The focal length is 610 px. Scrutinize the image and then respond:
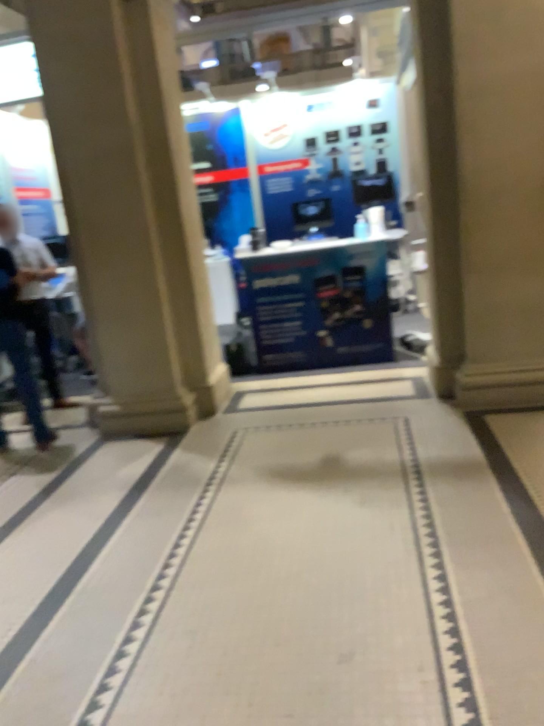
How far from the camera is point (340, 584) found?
2.42 meters

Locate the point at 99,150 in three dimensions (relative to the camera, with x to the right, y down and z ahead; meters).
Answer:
(-1.17, -1.39, 4.18)

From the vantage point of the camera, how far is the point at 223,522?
303 cm

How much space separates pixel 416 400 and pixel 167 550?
226cm

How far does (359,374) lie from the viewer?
4758 millimetres

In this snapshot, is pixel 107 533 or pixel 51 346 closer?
pixel 107 533

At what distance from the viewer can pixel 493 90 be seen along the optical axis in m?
3.77

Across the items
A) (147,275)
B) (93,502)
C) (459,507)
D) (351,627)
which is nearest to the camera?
(351,627)

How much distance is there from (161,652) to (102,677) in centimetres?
21

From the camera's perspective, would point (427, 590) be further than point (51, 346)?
No

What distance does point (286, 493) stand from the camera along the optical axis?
3.24 m

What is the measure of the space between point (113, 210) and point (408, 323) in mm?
2269

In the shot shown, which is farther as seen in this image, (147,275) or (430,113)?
(147,275)

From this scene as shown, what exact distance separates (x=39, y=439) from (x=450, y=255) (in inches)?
123

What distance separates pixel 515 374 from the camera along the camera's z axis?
13.4ft

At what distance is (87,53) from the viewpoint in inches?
160

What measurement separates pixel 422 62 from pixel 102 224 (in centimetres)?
235

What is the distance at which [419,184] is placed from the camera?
4.22m

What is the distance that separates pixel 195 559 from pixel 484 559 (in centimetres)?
123

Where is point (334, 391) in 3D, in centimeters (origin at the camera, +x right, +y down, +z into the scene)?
(48, 28, 466)

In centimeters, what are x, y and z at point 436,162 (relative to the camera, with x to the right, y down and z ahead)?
(109, -128, 405)

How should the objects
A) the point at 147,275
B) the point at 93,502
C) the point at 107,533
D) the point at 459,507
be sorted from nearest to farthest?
the point at 459,507, the point at 107,533, the point at 93,502, the point at 147,275

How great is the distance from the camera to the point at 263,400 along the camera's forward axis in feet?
15.5
